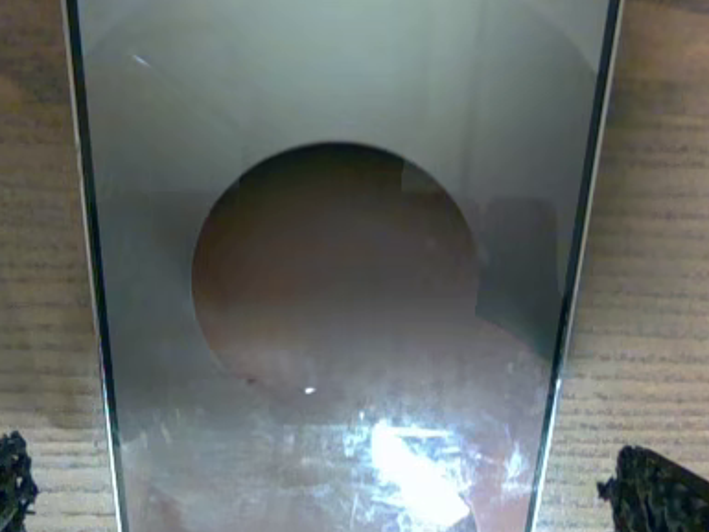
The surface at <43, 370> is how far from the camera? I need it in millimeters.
106 mm
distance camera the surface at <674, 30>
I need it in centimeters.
9.7 cm
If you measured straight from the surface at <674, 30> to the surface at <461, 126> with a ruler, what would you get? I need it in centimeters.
4.0 cm
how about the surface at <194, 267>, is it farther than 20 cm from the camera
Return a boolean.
false
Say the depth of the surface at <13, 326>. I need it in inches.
4.0 in
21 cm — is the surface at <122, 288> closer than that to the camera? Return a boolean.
true
